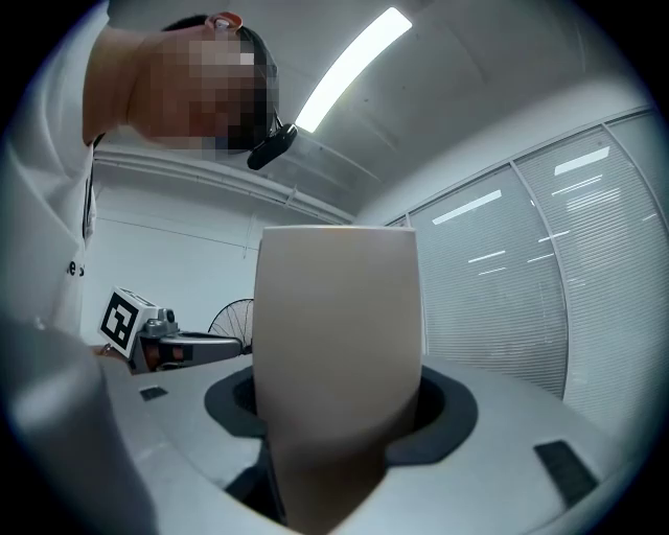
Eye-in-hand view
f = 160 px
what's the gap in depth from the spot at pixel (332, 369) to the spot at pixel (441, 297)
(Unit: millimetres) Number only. 1123
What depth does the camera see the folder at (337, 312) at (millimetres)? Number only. 67
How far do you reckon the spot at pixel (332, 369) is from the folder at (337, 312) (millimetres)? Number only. 27
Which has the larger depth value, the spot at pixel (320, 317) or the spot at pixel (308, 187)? spot at pixel (308, 187)
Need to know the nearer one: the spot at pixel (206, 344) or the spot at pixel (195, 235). spot at pixel (206, 344)
